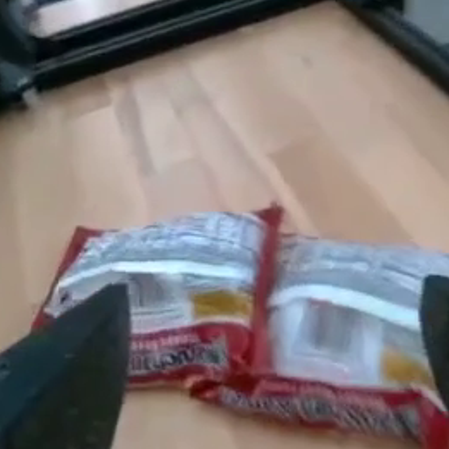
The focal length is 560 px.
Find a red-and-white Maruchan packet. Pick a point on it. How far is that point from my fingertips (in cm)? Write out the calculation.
Where the fingertips would meet: pixel (277, 315), depth ≈ 10.9 cm
Red-and-white Maruchan packet: pixel (338, 375), depth ≈ 25.7 cm
Forward = object depth - fingertip depth = 25.7 - 10.9 = 14.8 cm
Right of the fingertips ≈ 4.3 cm
Down from the fingertips ≈ 5.3 cm
Total distance = sqrt(forward^2 + right^2 + down^2) = sqrt(14.8^2 + 4.3^2 + 5.3^2) = 16.3 cm
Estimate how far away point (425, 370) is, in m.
0.25
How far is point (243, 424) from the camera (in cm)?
27.6
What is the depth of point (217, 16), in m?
0.55
